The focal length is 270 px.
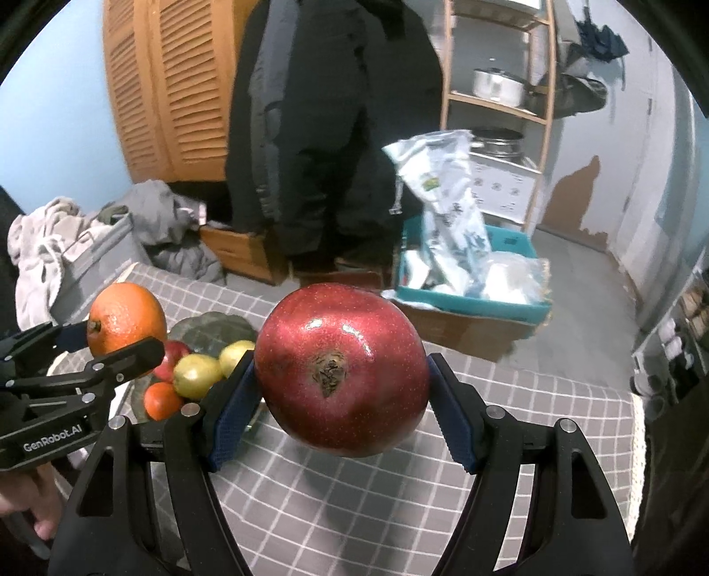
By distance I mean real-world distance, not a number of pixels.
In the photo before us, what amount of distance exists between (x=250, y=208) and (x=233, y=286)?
465 millimetres

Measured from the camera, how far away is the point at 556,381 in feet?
1.02

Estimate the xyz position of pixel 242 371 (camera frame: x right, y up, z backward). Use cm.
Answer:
(-3.8, -3.2, -9.6)

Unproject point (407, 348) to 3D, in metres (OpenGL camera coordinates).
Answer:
(0.022, -0.021, -0.091)

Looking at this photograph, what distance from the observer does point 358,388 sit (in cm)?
8.2

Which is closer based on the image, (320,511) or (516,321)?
(320,511)

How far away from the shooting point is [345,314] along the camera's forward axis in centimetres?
9.3

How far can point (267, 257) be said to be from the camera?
92.7cm

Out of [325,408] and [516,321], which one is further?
[516,321]

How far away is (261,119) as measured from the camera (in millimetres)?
505

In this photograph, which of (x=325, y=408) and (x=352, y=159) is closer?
(x=325, y=408)

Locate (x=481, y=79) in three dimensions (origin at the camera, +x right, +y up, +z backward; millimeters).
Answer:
(373, 556, -506)

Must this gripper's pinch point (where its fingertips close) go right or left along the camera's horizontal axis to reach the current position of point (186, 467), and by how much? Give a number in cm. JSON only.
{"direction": "left", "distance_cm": 4.1}

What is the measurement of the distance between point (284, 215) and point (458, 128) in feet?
2.29

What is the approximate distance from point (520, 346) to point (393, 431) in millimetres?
950

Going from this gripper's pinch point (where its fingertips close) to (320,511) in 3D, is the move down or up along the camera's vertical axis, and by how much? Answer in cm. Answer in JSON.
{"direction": "down", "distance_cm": 22.2}

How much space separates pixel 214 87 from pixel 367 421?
831 mm

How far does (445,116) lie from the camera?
571 millimetres

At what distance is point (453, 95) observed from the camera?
0.53 m

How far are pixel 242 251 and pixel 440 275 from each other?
0.70 m

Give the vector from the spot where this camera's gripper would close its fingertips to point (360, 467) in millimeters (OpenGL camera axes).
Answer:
(21, -183, -151)

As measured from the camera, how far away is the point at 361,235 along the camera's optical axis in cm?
69.6

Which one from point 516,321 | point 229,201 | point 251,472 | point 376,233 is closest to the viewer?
point 251,472

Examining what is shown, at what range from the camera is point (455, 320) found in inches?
21.15

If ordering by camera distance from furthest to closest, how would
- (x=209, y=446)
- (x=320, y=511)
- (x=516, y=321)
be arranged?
1. (x=516, y=321)
2. (x=320, y=511)
3. (x=209, y=446)

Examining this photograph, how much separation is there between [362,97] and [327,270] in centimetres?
57.2

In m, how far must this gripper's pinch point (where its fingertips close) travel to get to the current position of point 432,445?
0.27
